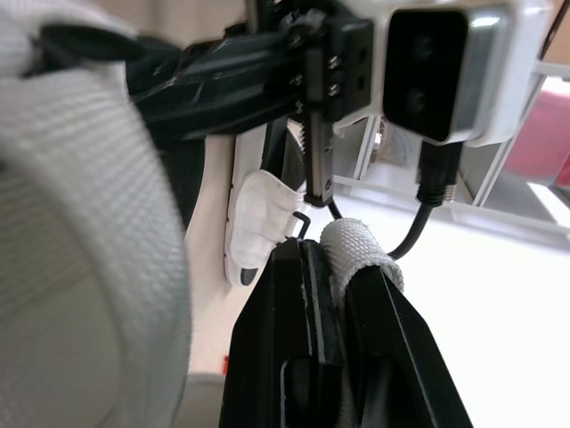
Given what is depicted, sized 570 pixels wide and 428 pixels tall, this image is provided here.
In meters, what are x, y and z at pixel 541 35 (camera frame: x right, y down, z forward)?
(0.070, -0.049, 0.095)

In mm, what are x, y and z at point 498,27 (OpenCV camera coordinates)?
(57, -51, 94)

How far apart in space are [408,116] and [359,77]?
2.3 centimetres

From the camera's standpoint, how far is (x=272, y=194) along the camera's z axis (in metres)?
0.308

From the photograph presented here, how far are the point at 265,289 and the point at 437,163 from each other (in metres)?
0.090

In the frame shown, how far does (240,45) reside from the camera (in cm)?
10.1

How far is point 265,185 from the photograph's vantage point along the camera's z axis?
0.991 ft

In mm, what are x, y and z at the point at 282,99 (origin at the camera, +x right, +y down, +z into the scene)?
(-2, -41, 125)

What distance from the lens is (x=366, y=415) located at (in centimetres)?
6.2

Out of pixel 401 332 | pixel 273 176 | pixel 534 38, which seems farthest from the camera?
pixel 273 176

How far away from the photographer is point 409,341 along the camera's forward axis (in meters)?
0.060

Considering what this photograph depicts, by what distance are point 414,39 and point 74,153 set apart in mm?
103

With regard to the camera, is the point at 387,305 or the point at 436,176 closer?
the point at 387,305

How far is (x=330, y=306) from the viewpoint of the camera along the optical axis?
6.7 cm

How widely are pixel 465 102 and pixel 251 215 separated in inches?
9.37

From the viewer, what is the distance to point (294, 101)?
0.423 ft

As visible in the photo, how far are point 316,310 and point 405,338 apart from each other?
0.053 ft

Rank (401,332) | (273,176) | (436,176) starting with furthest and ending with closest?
(273,176)
(436,176)
(401,332)

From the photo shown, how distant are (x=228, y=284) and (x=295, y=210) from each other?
6.27 inches

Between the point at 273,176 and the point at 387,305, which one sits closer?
the point at 387,305

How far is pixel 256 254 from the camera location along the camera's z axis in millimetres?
350

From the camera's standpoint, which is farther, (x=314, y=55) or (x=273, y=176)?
(x=273, y=176)

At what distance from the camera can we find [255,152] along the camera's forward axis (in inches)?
11.27
